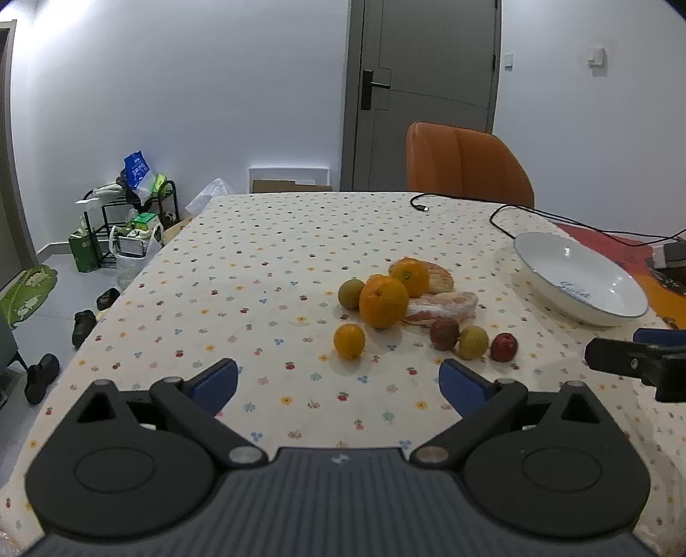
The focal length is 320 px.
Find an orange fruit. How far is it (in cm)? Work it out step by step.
Location: (384, 298)
Opposite edges: (379, 328), (387, 276)
Size in pixels = √((387 - 379)² + (328 - 276)²) = 53 px
Real size ≈ 4.3 cm
Distance from the camera = focal length × real size / size in pixels = 320 × 4.3 / 53 = 26.0 cm
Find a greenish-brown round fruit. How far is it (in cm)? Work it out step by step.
Location: (348, 292)
Opposite edges: (346, 308), (353, 278)
Size in pixels = √((353 - 346)² + (308 - 278)²) = 31 px
Real size ≈ 2.8 cm
Distance from the camera = focal length × real size / size in pixels = 320 × 2.8 / 31 = 28.9 cm
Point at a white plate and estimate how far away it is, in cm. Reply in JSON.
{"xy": [589, 287], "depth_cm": 34.4}
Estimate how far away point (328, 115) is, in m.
1.58
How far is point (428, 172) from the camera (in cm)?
67.9
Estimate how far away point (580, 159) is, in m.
0.95
